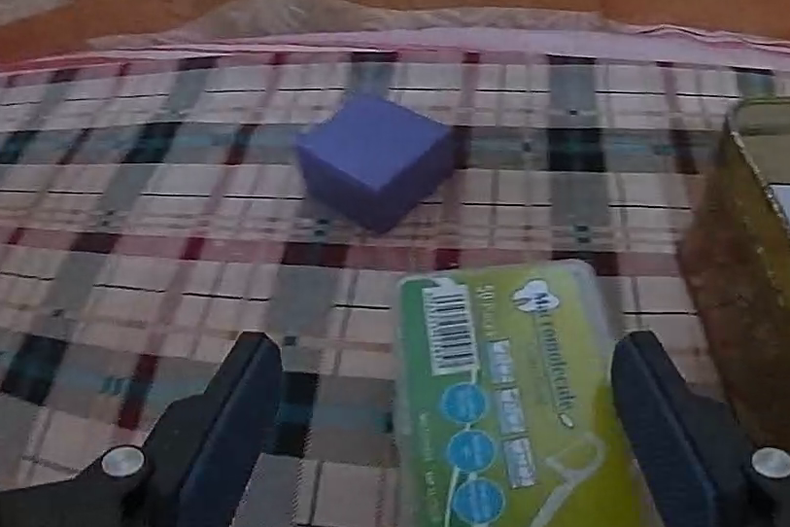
<question>How far apart, point to point, are the purple cube located at (376, 161) and the gold tin located at (758, 274)? Measure in millimetres. Use a full sentence.</question>
<answer>Between the purple cube and the gold tin, the distance is 115 millimetres.</answer>
<question>Jaw opening for the purple cube? Measure in millimetres. Use a full sentence.</question>
<answer>A grasp on the purple cube requires a jaw opening of about 43 millimetres.</answer>
<question>The green floss-pick box located at (521, 434) is how far from the plaid cloth located at (49, 254)? Measure in millimetres. Use a full sentence.</question>
<answer>The distance from the plaid cloth to the green floss-pick box is 175 millimetres.</answer>
